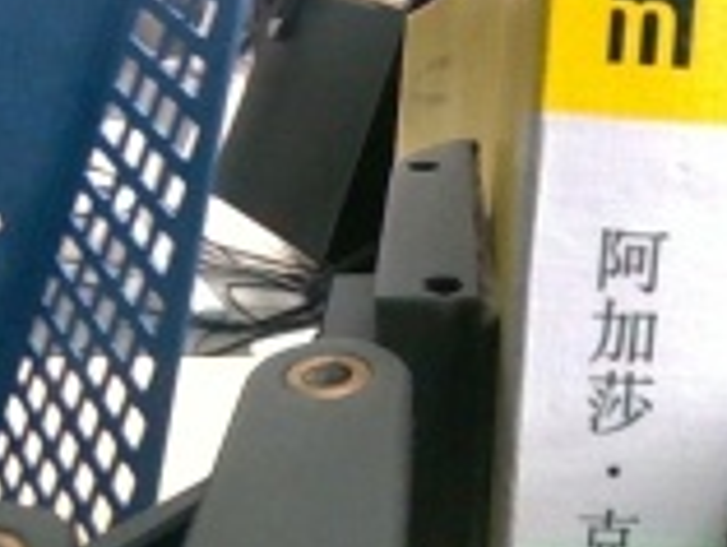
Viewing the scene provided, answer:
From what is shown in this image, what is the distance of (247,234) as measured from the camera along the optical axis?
2330 millimetres

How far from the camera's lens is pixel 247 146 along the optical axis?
2.337m

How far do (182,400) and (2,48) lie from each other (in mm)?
274

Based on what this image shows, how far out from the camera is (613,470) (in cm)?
7.5

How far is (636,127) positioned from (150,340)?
284mm

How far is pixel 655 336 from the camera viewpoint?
7.3 cm

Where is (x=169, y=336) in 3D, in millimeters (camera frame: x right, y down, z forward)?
(-60, 20, 330)

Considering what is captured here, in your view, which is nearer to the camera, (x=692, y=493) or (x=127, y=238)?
(x=692, y=493)

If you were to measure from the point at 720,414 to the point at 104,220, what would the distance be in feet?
1.064

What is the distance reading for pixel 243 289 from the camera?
2.101m

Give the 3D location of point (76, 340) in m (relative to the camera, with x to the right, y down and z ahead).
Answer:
(-0.103, 0.024, 0.385)

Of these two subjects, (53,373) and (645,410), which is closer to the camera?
(645,410)

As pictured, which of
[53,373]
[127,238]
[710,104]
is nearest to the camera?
[710,104]

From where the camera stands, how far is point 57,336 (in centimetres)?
39.5

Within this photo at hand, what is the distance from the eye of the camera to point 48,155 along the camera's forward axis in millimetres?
397

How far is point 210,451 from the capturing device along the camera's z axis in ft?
1.839

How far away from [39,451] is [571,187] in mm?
367

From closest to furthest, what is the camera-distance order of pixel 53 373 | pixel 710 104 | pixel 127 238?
pixel 710 104 → pixel 127 238 → pixel 53 373

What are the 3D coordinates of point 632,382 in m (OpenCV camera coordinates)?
(0.020, 0.008, 0.074)

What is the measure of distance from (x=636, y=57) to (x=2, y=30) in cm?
33.5

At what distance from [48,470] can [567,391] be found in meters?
0.381

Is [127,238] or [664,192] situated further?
[127,238]

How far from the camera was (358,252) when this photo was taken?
2128 millimetres
